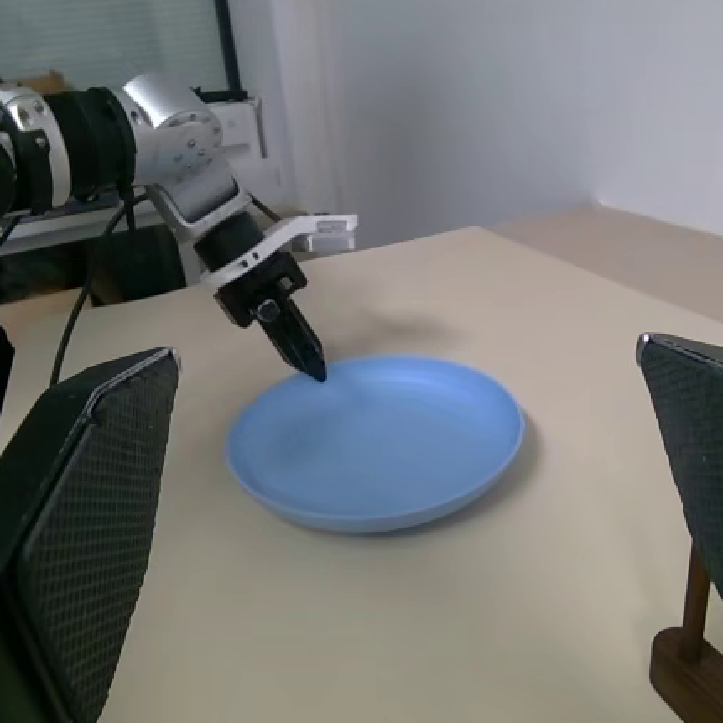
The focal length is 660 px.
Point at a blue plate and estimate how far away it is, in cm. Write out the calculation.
Position in the image: (388, 447)
Opposite edges: (229, 459), (522, 430)
Size in the image = √((522 - 229)² + (459 - 430)²) = 294 px
Real size ≈ 18.2 cm
Distance from the camera = focal length · real size / size in the image = 660 · 18.2 / 294 = 40.9 cm
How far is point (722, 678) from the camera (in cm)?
24.4
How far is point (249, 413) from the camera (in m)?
0.48
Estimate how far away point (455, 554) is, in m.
0.34
